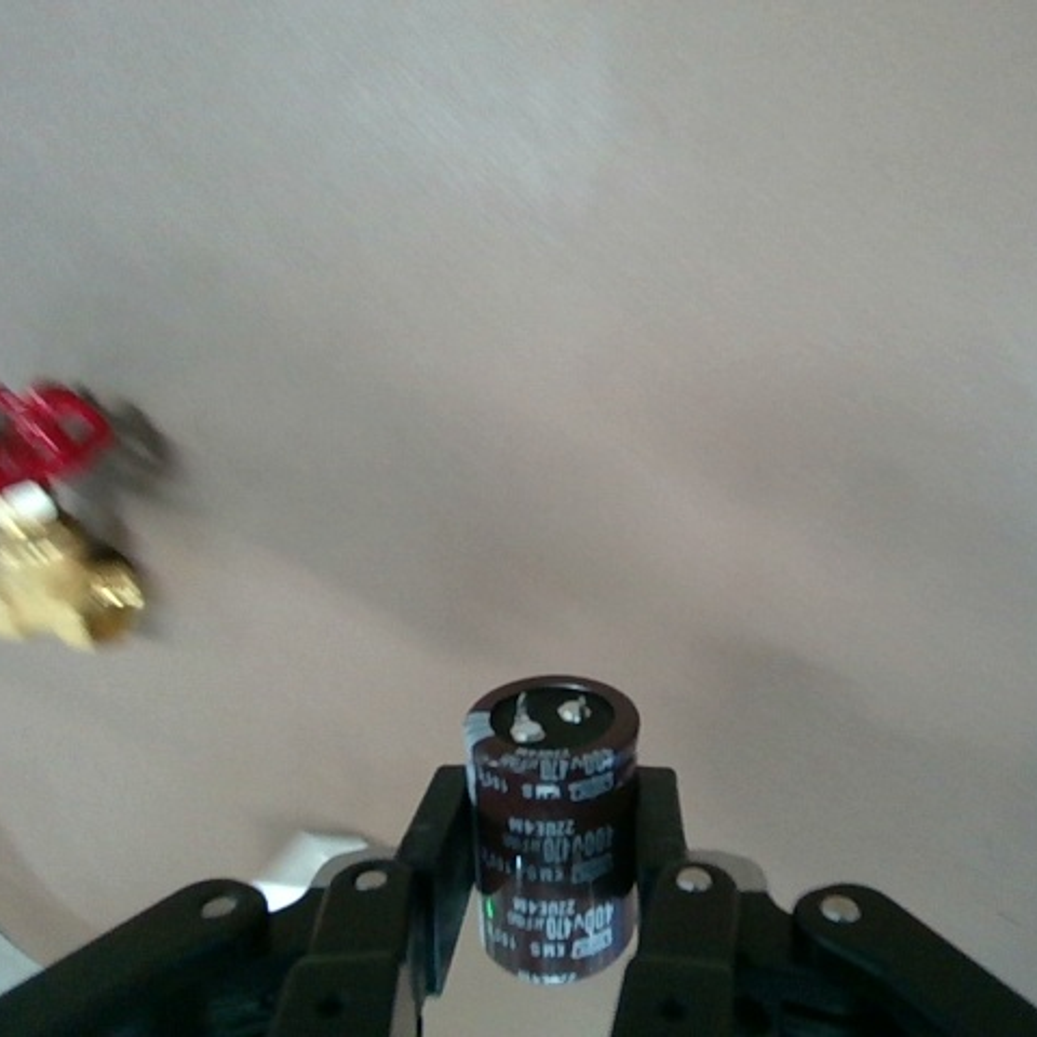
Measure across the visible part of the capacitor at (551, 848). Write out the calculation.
Actual span ≈ 5.3 cm
Opposite edges: (551, 677), (551, 984)
Span in pixels = 984 - 677 = 307 px
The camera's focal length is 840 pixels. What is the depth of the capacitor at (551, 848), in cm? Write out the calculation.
Depth = focal length × actual span / span in pixels = 840 × 5.3 / 307 = 14.5 cm
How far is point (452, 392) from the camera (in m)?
0.222
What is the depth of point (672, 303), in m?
0.206
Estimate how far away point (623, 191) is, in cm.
20.1
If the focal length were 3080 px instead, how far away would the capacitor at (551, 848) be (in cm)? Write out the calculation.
Depth = focal length × actual span / span in pixels = 3080 × 5.3 / 307 = 53.2 cm
